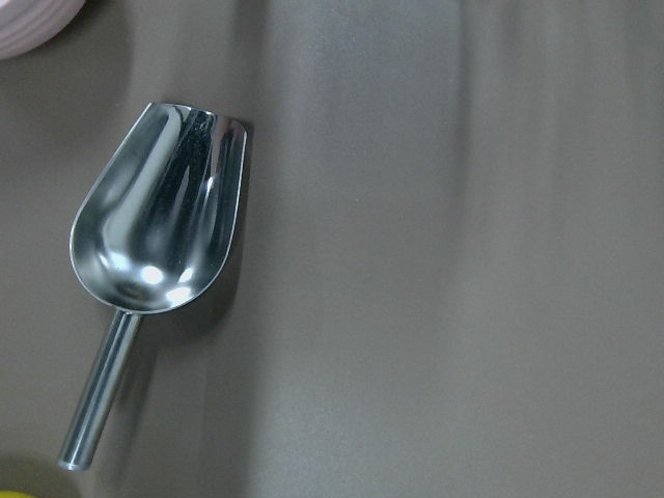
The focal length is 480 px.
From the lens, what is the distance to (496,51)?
0.341 meters

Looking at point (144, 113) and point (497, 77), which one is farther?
point (497, 77)

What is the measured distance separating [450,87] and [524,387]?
0.216 m

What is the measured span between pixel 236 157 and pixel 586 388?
289 millimetres

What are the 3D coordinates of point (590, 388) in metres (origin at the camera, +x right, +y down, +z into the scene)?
(0.178, 0.098, 0.332)

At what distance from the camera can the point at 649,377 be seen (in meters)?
0.332

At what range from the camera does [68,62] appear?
339mm

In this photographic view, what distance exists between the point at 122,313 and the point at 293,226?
0.122 meters

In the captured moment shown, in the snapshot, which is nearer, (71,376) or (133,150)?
(133,150)

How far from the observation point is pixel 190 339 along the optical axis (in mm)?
332

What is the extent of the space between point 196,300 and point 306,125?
0.145 metres

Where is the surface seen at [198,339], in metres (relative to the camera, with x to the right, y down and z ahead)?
(-0.093, 0.064, 0.332)

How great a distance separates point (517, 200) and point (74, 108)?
318mm

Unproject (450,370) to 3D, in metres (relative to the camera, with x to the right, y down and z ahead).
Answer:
(0.081, 0.085, 0.332)

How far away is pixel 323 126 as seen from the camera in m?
0.338

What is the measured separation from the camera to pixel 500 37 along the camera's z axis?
34.1 cm

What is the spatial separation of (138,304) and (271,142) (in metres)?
0.139

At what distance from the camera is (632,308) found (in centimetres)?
33.4

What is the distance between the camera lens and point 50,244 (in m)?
0.334

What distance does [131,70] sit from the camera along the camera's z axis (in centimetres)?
33.9

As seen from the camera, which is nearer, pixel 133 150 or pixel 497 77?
pixel 133 150
